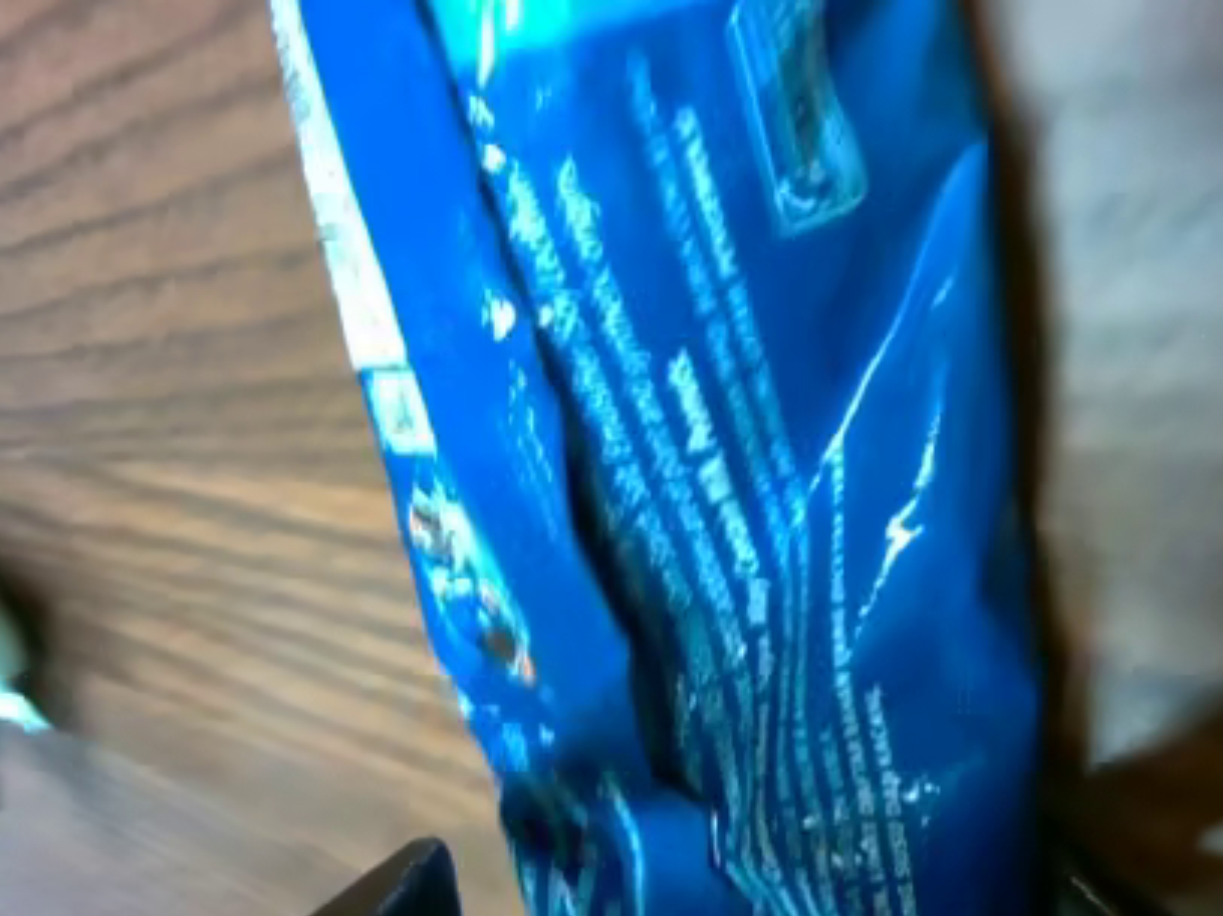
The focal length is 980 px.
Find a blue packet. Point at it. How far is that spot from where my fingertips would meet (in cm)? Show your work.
Where the fingertips would meet: at (736, 897), depth: about 9.5 cm
Blue packet: at (649, 191), depth: about 6.6 cm
Ahead = object depth - fingertip depth = 6.6 - 9.5 = -2.9 cm
Right of the fingertips: about -0.6 cm
Down from the fingertips: about -5.8 cm
Total distance = sqrt(ahead^2 + right^2 + down^2) = sqrt((-2.9)^2 + (-0.6)^2 + (-5.8)^2) = 6.5 cm
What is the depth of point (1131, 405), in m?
0.08
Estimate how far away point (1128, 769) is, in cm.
8.8
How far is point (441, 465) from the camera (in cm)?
7.8
